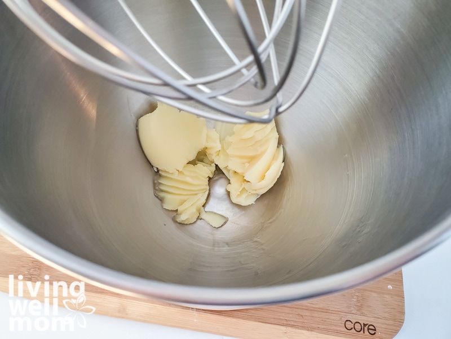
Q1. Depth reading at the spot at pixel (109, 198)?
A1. 28.6cm

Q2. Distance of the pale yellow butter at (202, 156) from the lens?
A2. 35.0cm

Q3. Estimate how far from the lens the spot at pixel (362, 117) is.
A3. 30.1cm

